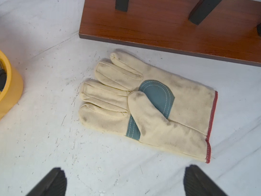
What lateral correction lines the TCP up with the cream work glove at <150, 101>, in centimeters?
From here, 4.8 cm to the right.
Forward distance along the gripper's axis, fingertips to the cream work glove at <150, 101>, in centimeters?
Close to 19.1 cm.
